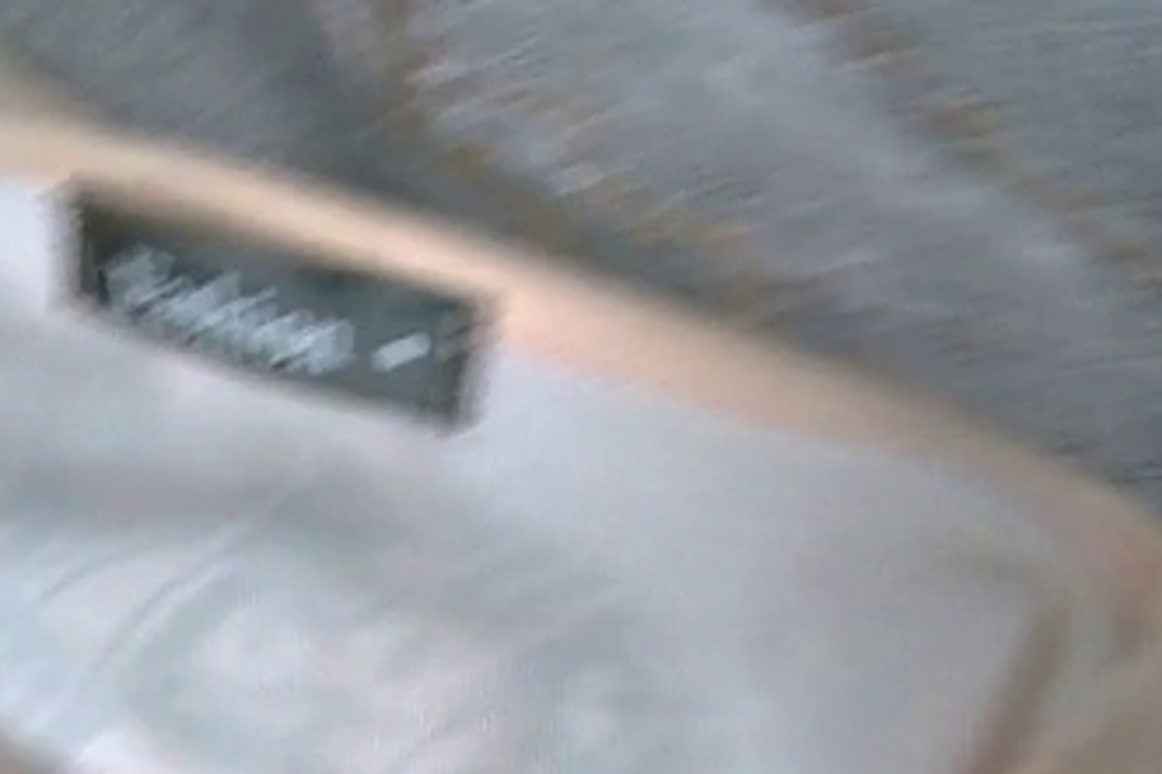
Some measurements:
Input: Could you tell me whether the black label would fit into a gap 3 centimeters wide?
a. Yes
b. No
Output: a. Yes
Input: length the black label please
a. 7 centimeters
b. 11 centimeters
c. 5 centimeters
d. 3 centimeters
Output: c. 5 centimeters
